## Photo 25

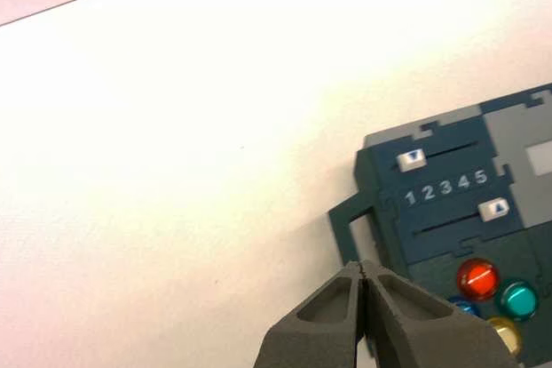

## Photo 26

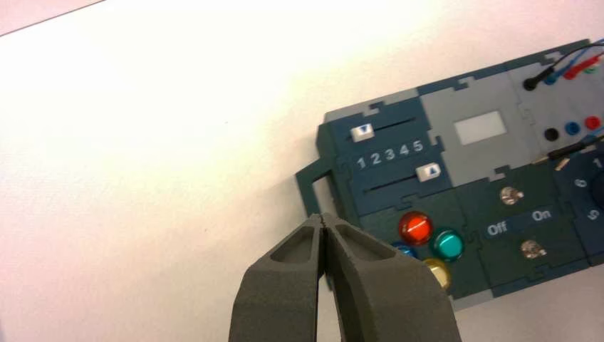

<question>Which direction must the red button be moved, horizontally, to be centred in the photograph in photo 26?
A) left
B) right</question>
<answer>A)</answer>
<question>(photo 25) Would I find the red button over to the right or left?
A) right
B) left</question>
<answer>A)</answer>
